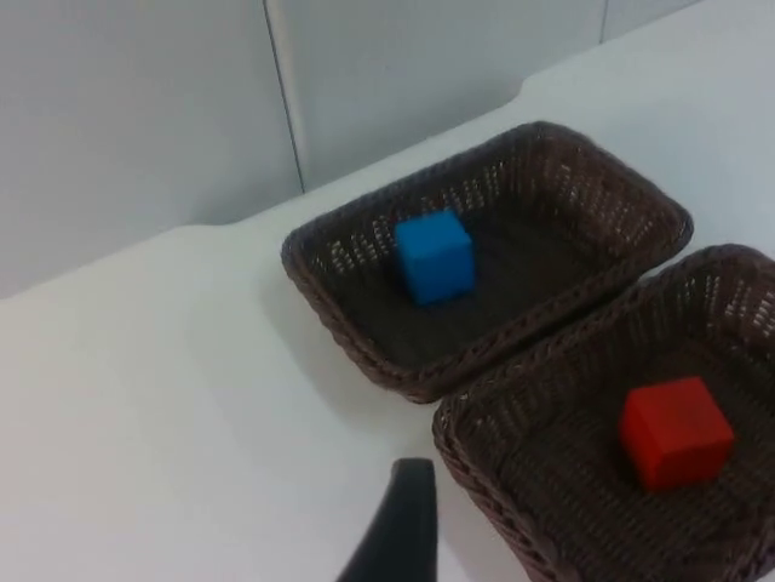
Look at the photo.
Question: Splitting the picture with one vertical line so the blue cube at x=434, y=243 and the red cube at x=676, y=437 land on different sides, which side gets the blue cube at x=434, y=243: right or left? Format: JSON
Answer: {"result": "left"}

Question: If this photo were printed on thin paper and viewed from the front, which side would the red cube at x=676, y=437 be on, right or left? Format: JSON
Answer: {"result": "right"}

